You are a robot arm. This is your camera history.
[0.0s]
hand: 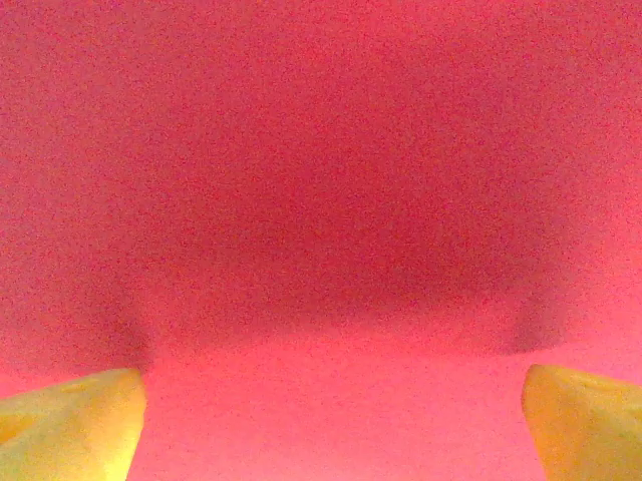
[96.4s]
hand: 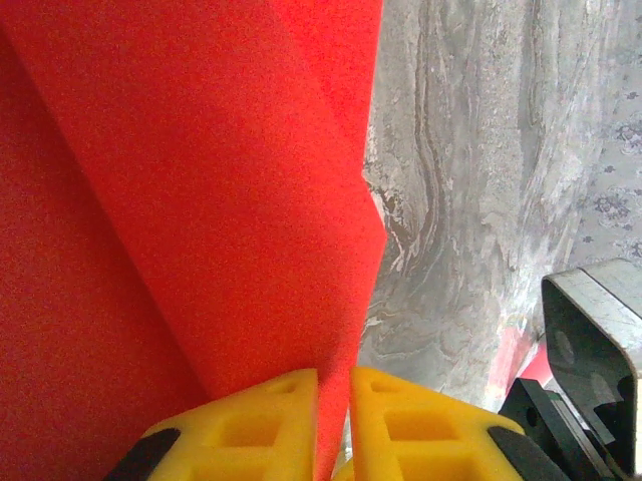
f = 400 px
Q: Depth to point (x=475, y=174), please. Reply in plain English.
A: Relative to the camera, point (x=475, y=174) sits at a depth of 17.7 centimeters.
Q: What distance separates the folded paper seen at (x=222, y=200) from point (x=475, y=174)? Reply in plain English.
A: Between the folded paper seen at (x=222, y=200) and point (x=475, y=174), the distance is 13.8 centimeters.
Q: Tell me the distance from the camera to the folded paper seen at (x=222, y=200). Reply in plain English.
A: The folded paper seen at (x=222, y=200) has a depth from the camera of 7.3 centimeters.
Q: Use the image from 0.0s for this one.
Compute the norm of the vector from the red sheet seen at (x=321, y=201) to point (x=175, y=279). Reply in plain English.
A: A string stretched from the red sheet seen at (x=321, y=201) to point (x=175, y=279) would measure 3.8 centimeters.
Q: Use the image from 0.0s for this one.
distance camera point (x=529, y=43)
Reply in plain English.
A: The z-distance from the camera to point (x=529, y=43) is 7.2 centimeters.
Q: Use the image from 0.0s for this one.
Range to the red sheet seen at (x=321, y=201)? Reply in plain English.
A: The distance from the camera to the red sheet seen at (x=321, y=201) is 8.4 centimeters.
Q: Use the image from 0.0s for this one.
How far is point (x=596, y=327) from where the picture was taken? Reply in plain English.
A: The picture puts point (x=596, y=327) at a depth of 9.8 centimeters.
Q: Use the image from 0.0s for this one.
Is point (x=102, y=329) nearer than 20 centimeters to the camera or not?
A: yep
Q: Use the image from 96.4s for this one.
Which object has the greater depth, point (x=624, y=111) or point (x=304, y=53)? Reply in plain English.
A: Of the two, point (x=624, y=111) and point (x=304, y=53), the farther is point (x=624, y=111).
